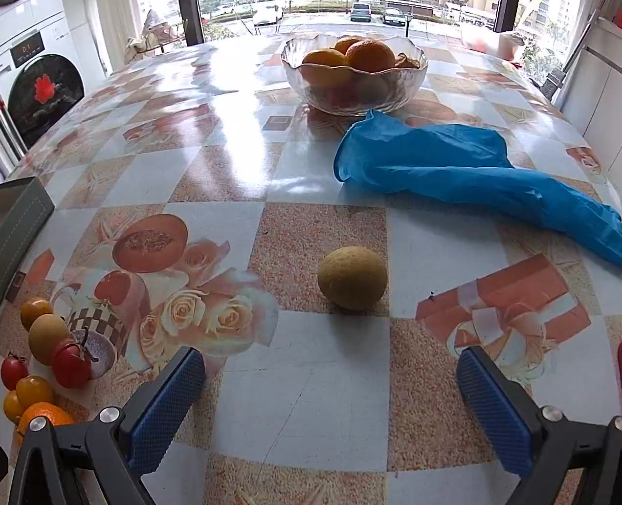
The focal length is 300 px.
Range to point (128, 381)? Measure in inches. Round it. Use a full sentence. Relative to the camera, point (128, 381) sits at a depth of 4 inches.
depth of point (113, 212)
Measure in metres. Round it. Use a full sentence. Point (113, 212) lies at roughly 0.17 metres from the camera.
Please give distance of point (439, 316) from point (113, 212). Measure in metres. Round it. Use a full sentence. Measured in 3D, the distance from point (439, 316) to point (113, 212) is 0.21 metres.
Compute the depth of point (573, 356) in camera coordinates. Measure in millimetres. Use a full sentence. Measured from the camera, point (573, 356) is 97 millimetres away.
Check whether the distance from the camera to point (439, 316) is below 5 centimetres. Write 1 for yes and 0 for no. 0
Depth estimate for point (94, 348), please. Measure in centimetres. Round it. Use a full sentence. Measured from the camera, point (94, 348) is 12 centimetres away.
